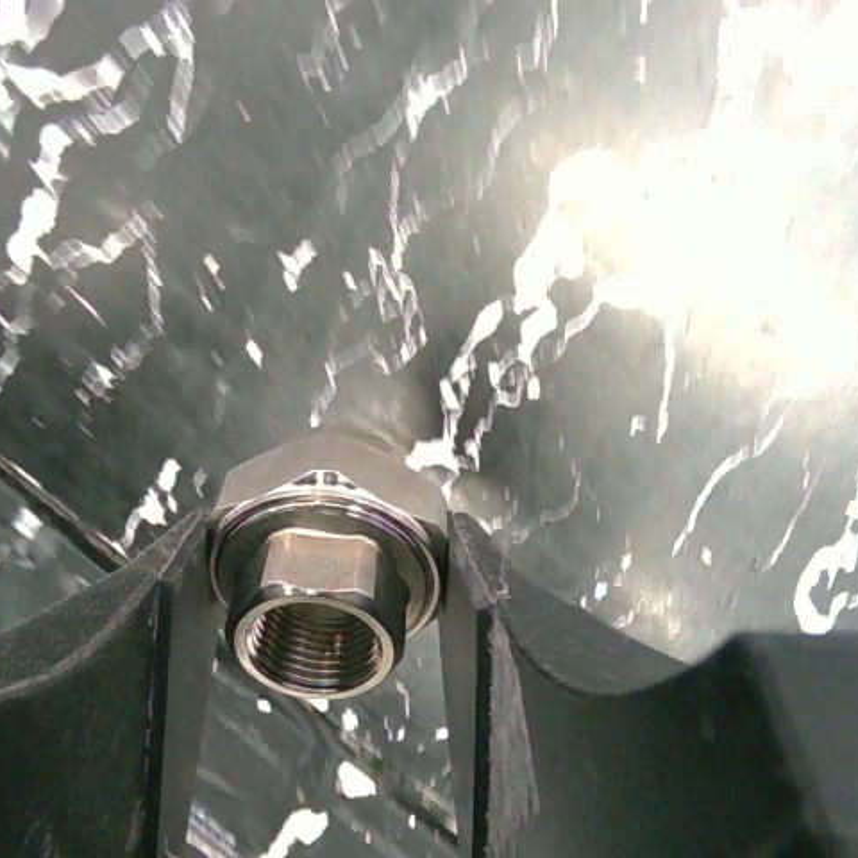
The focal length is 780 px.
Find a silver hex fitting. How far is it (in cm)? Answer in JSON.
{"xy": [328, 519], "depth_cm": 11.7}
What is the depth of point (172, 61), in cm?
26.6
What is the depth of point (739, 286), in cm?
24.0
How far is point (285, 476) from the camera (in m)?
0.123
